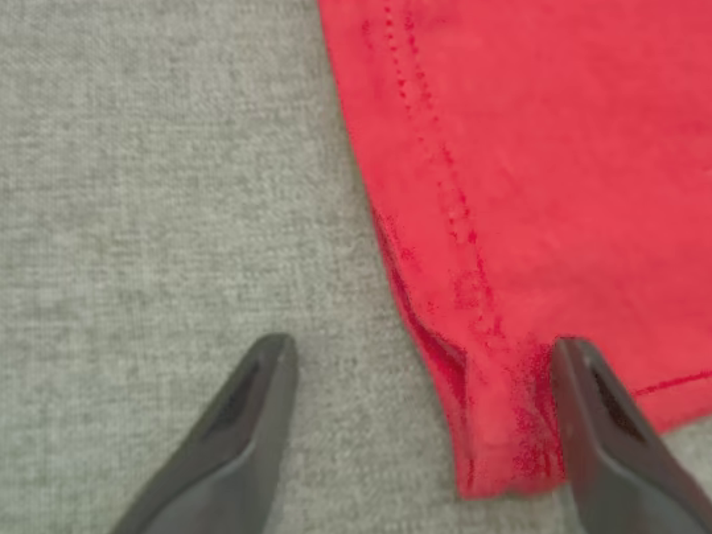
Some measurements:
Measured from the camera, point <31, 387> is 0.092 m away.
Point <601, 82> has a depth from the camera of 0.121 m.
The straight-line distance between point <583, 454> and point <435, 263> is 0.037 m.
